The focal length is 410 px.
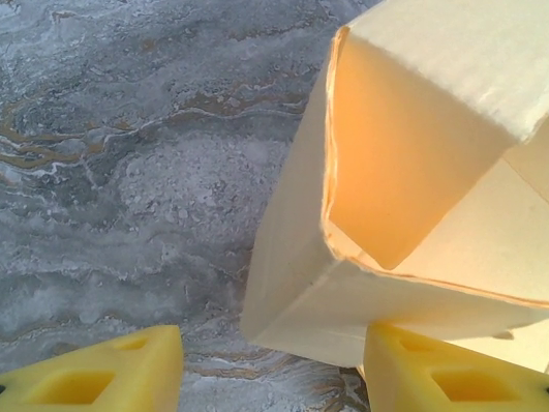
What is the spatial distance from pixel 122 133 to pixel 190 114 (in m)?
0.032

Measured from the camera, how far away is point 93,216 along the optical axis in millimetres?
152

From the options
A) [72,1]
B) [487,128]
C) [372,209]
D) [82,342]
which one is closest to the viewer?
[487,128]

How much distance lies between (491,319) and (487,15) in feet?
0.210

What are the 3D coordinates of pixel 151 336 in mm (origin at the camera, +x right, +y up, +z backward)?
(-25, -26, -82)

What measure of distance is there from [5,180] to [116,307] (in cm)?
6.2

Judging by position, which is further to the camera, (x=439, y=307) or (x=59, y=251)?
(x=59, y=251)

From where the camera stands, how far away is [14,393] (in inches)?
2.44

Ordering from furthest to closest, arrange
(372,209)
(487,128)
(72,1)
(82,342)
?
(72,1) → (82,342) → (372,209) → (487,128)

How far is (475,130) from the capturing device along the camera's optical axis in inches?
2.78

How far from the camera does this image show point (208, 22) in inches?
8.36

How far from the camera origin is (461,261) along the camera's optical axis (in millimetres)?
207

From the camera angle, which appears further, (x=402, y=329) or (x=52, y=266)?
(x=52, y=266)

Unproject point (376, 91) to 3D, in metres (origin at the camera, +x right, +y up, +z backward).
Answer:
(0.020, 0.022, -0.079)

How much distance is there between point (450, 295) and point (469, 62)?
43 mm

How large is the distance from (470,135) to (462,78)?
0.011 m

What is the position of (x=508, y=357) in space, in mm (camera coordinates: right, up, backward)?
(112, -72, -196)

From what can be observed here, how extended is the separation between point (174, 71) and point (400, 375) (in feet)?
0.551

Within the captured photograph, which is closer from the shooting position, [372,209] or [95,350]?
[95,350]

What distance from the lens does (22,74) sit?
16.3 cm

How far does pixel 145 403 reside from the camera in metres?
0.070

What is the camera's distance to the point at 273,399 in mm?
152

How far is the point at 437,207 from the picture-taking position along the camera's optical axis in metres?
0.084
